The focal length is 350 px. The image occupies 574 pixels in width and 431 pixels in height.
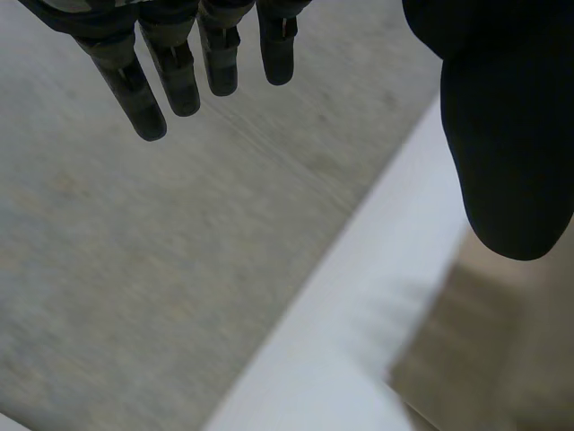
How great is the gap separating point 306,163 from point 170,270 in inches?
11.48

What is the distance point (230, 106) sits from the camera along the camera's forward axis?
1.964 feet

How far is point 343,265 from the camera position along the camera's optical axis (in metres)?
0.520

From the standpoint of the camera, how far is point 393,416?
244mm

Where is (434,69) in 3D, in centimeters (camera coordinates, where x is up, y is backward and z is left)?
(28.8, -67.6, -28.4)

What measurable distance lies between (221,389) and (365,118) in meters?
0.536

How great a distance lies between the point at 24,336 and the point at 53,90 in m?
0.382

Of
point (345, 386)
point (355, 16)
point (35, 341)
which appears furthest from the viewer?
point (355, 16)

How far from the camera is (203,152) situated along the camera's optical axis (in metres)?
0.588

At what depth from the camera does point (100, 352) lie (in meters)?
0.551

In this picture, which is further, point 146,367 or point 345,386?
point 146,367

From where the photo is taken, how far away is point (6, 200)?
1.740 feet

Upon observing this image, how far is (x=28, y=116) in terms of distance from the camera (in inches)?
21.20

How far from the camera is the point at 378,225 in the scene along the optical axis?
0.502m

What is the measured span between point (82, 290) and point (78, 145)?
22.9cm

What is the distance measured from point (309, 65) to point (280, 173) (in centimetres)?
20.4

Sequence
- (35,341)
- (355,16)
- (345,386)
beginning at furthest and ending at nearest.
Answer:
(355,16) > (35,341) > (345,386)

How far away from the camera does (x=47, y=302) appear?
0.538 meters

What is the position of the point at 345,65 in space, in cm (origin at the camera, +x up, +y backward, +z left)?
(28.0, -64.0, -10.6)

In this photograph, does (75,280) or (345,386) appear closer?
(345,386)

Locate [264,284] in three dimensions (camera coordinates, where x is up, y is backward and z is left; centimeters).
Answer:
(-11.2, -60.3, 4.1)

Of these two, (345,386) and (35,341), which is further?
(35,341)

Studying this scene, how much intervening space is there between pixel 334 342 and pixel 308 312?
133 millimetres
